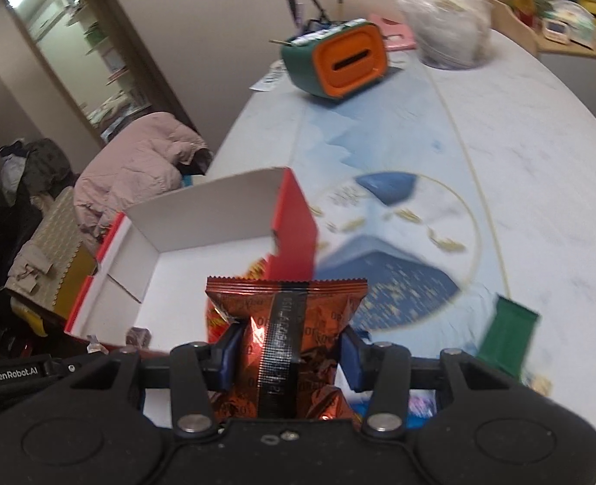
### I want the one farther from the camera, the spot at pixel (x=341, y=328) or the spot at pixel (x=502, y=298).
The spot at pixel (x=502, y=298) is the farther one.

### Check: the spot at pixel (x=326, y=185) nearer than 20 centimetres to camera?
No.

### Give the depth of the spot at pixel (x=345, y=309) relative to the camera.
I'd say 13.0 centimetres.

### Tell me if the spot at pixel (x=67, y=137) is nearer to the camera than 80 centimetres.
No.

